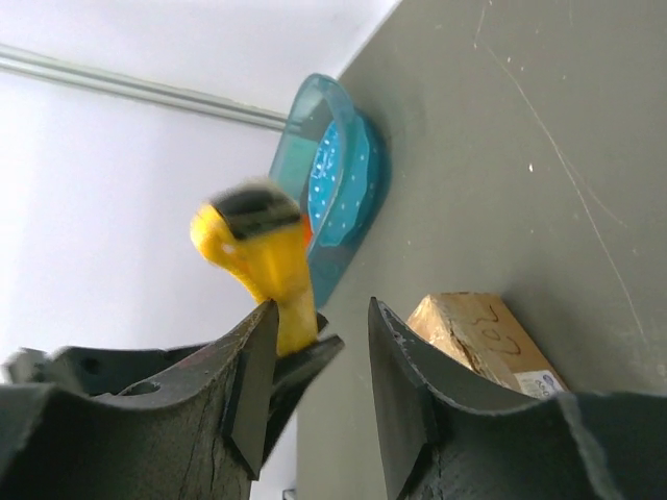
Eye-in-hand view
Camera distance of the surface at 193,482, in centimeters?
6.1 centimeters

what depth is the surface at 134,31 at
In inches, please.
25.2 inches

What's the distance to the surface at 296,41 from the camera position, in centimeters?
66.0 centimeters

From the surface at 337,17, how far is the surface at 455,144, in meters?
0.337 meters

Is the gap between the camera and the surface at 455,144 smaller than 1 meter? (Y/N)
Y

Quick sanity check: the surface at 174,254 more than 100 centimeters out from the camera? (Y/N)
N

